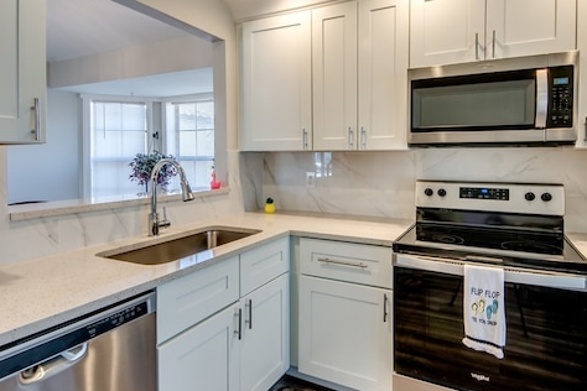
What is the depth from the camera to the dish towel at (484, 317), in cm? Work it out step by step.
Opposite edges: (485, 265), (484, 352)
Real size parallel to the image plane ~ 35.9 cm
Apparent size = sqrt((485 - 484)**2 + (352 - 265)**2) = 87 px
Focal length ~ 350 px
Depth = focal length * real size / apparent size = 350 * 35.9 / 87 = 144.4 cm
